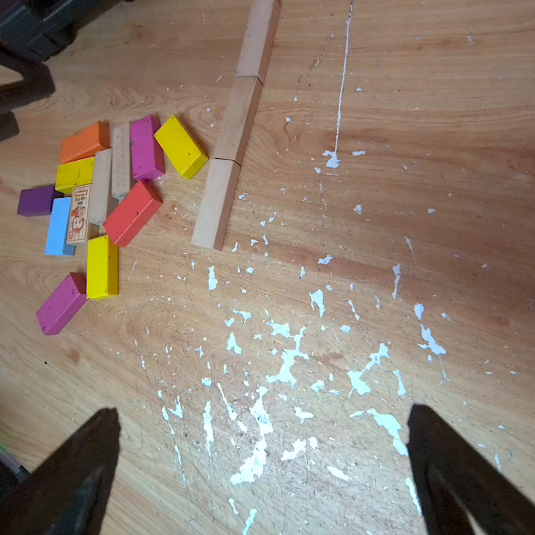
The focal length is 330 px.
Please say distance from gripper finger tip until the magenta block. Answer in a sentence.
Measured from the fingertips, the magenta block is 324 millimeters away.

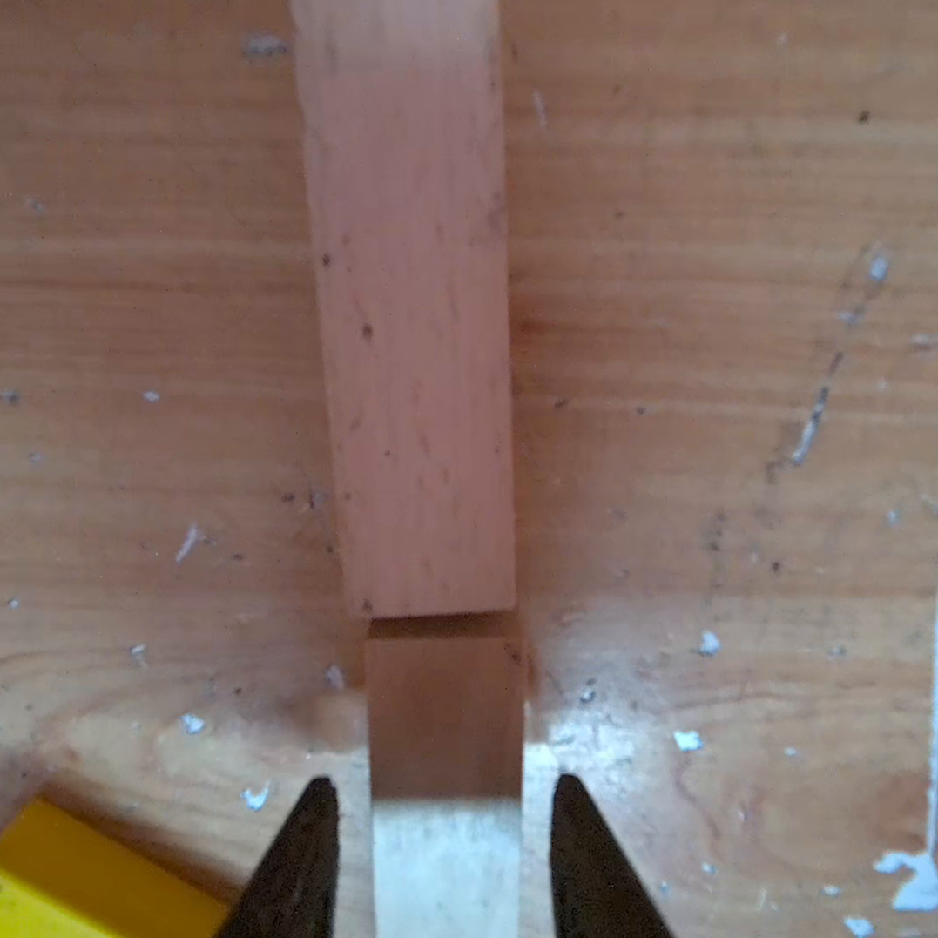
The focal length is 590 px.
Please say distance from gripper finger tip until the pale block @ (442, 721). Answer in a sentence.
Measured from the fingertips, the pale block @ (442, 721) is 22 millimeters away.

